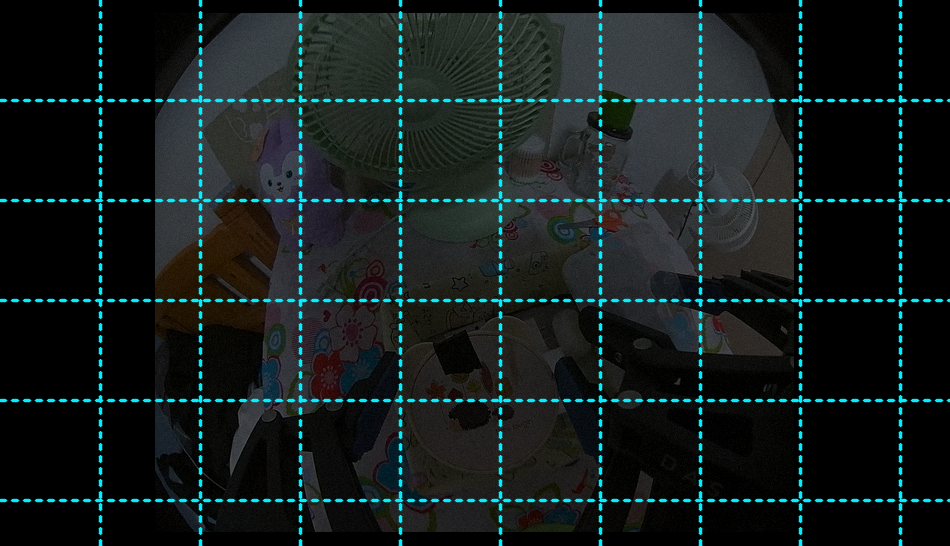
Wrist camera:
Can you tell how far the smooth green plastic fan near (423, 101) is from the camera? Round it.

12cm.

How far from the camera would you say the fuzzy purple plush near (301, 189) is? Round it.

25cm.

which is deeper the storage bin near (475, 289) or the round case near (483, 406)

The storage bin.

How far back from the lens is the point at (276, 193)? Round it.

24cm.

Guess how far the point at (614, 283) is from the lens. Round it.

11cm.

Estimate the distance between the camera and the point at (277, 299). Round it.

29cm.

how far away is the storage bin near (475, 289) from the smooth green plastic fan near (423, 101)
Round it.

15cm.

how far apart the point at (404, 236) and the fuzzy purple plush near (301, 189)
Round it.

17cm.

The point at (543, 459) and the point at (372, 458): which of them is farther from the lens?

The point at (372, 458).

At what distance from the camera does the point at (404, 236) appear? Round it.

33cm.

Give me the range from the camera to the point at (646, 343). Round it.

7cm.

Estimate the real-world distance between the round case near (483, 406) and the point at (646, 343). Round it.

8cm.

